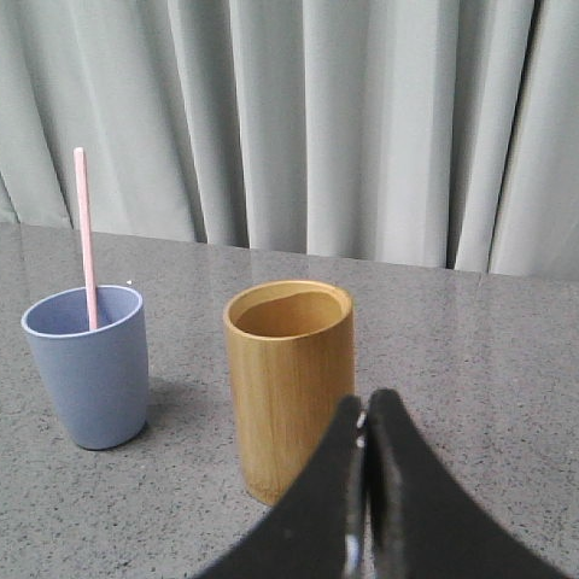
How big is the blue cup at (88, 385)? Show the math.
Actual span ≈ 12.0 cm
Opposite edges: (79, 287), (95, 449)
Span in pixels = √((95 − 79)² + (449 − 287)²) = 163 px
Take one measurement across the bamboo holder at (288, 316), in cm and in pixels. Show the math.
Actual span ≈ 7.4 cm
Opposite edges: (233, 397), (352, 383)
Span in pixels = √((352 − 233)² + (397 − 383)²) = 120 px
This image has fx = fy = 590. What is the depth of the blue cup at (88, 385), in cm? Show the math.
Depth = focal length × actual span / span in pixels = 590 × 12.0 / 163 = 43.4 cm
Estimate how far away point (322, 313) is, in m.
0.407
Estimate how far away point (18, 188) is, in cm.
86.9
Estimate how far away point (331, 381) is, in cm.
35.9
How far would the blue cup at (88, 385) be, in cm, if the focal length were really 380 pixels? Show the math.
Depth = focal length × actual span / span in pixels = 380 × 12.0 / 163 = 28.0 cm
